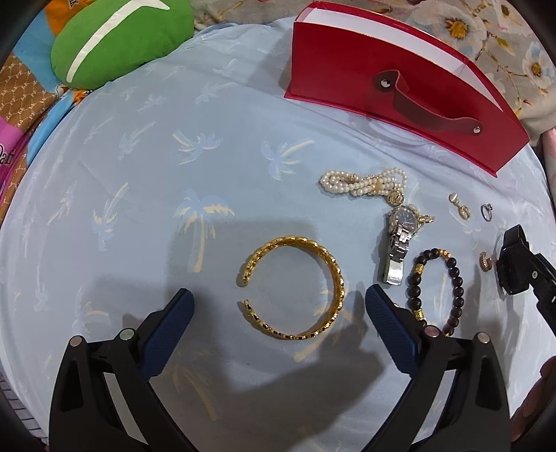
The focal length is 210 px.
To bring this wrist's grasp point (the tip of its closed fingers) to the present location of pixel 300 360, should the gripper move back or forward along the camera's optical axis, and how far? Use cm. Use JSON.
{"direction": "back", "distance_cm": 3.0}

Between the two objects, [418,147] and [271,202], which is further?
[418,147]

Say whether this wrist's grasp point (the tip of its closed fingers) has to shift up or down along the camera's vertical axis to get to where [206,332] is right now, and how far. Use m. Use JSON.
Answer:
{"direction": "down", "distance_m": 0.026}

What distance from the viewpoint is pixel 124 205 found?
0.455ft

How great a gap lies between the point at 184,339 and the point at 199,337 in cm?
1.0

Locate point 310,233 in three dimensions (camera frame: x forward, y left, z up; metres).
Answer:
(0.134, -0.020, -0.005)

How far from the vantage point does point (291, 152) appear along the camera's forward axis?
0.165m

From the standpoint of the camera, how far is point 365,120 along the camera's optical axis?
0.193m

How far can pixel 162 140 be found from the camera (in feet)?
0.559

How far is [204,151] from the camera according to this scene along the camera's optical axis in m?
0.163

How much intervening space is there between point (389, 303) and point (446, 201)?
5.35 inches

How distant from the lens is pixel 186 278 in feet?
0.388

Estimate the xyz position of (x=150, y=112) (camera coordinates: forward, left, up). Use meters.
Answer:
(0.194, 0.150, 0.133)

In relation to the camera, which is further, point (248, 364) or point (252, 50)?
point (252, 50)

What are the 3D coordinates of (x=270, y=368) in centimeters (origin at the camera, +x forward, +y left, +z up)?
(9.8, 0.4, -7.8)

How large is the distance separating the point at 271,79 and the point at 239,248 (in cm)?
22.2

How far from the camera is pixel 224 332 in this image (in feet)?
0.347

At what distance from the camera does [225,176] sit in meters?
0.152

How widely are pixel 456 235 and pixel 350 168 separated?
0.114 metres

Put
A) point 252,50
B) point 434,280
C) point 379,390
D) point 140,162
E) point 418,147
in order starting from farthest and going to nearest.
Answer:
point 252,50 → point 418,147 → point 140,162 → point 434,280 → point 379,390

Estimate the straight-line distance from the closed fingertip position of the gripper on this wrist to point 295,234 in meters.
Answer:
0.032

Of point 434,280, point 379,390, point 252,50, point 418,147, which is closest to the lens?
point 379,390

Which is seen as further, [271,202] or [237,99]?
[237,99]

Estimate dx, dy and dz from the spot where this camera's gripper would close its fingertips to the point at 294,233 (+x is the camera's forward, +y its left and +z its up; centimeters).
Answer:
(0.3, -1.1, 3.0)

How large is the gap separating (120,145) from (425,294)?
30.4cm

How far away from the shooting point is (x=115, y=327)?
0.325 feet

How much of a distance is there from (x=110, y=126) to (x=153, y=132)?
93mm
